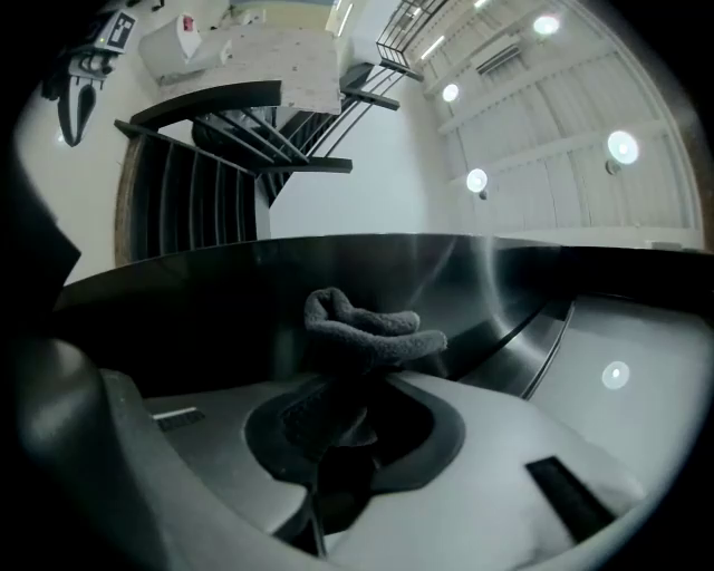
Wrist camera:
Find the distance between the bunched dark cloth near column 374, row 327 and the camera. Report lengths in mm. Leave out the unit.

99

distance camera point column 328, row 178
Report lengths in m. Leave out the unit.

2.914

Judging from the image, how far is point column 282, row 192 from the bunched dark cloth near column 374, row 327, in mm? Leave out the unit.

3368

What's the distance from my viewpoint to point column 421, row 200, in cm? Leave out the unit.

368.2

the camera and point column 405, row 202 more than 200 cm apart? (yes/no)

Yes

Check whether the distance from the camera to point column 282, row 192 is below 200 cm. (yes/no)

No

